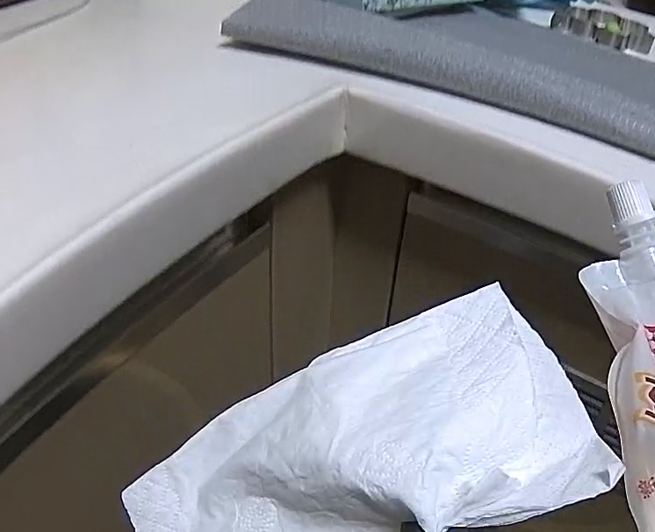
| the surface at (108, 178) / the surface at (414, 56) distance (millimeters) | 182 |
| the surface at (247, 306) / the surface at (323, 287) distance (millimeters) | 91 |
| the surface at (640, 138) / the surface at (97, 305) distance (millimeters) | 274 |
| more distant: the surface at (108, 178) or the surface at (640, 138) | surface at (640, 138) |
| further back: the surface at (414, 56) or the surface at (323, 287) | surface at (323, 287) |
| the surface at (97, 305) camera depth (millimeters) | 247 |
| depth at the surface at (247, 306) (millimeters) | 371 |
